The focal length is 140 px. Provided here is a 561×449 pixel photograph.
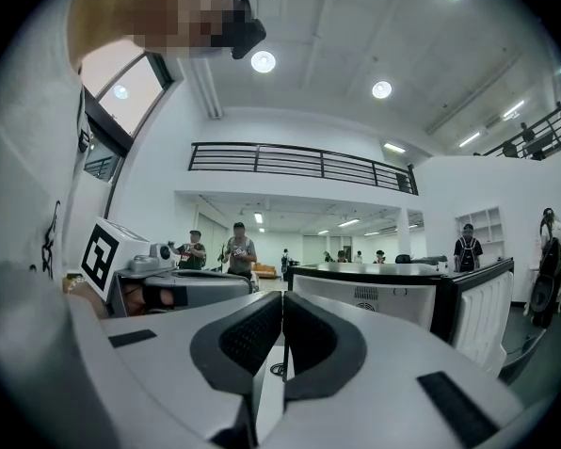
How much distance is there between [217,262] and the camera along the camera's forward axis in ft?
15.611

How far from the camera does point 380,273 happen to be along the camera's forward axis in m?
0.290

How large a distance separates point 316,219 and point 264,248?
210.6 centimetres

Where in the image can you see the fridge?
[384,292]

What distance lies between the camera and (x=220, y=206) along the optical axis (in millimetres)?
4063

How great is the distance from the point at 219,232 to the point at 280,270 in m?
2.701

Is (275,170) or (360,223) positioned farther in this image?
(360,223)

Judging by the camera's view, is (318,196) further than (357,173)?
No

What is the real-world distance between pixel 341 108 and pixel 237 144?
2.759m

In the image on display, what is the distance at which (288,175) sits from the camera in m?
2.749

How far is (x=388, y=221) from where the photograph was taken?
3945 millimetres

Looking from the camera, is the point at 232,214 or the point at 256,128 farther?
the point at 232,214

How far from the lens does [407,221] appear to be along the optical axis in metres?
2.751

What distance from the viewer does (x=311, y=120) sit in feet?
10.472

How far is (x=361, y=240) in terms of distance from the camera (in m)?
4.497

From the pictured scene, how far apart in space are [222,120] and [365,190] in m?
3.898

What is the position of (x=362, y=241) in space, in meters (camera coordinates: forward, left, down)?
(4.485, -2.834, 0.589)

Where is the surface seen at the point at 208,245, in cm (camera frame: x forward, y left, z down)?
(468.2, 252.6, 72.9)
